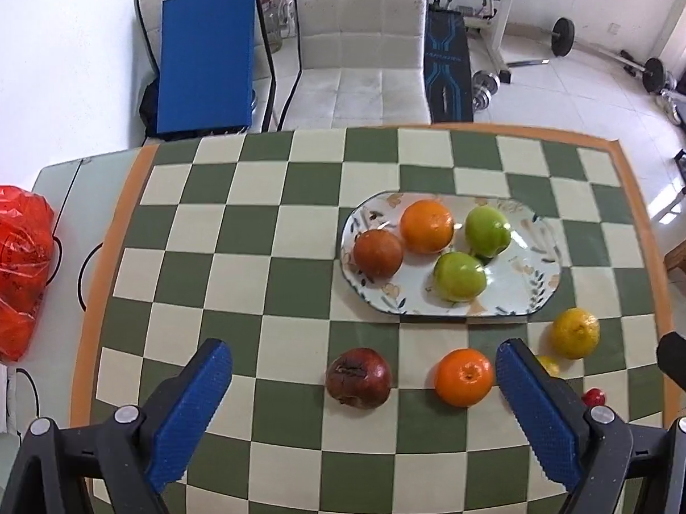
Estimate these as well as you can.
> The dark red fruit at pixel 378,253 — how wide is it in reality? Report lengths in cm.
Roughly 5.5 cm.
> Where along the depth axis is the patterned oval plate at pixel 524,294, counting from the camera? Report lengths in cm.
Looks like 39.0 cm.
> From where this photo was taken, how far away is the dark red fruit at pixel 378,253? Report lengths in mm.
Roughly 364 mm from the viewpoint.
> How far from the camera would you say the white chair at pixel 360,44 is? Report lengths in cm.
I'd estimate 97.3 cm.
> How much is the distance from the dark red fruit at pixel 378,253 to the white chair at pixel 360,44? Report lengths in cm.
approx 87.9 cm
